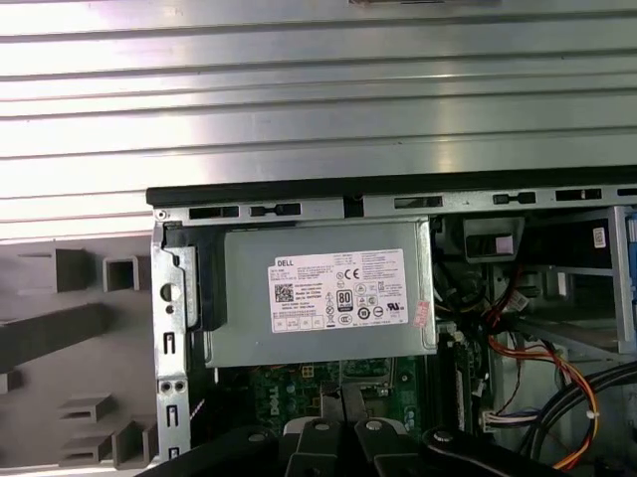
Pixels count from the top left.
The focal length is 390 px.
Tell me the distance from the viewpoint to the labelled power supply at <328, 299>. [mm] roughly 223 millimetres
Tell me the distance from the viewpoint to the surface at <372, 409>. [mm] roughly 361 millimetres
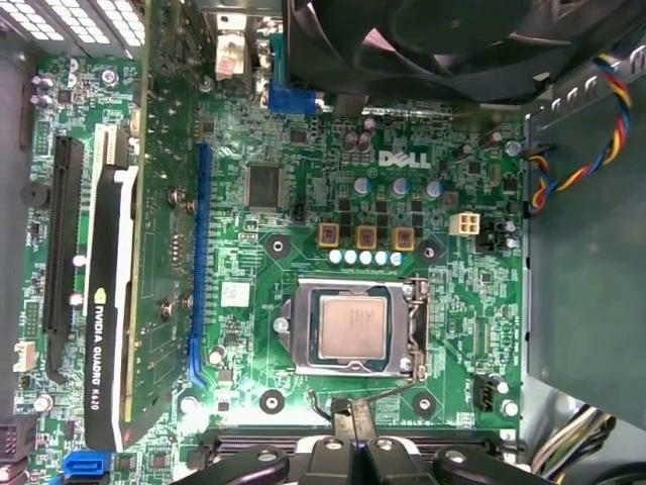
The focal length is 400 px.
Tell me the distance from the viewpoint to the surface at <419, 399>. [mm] roughly 197 millimetres
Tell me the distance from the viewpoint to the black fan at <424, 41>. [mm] roughly 114 millimetres
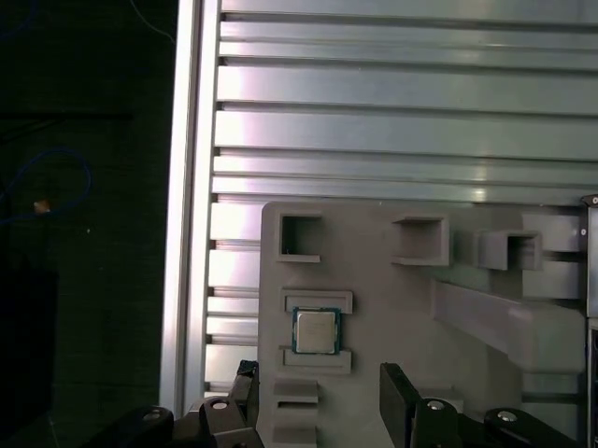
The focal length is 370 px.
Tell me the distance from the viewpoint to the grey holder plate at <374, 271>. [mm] roughly 306 millimetres
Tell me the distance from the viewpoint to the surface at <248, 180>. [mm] roughly 317 millimetres
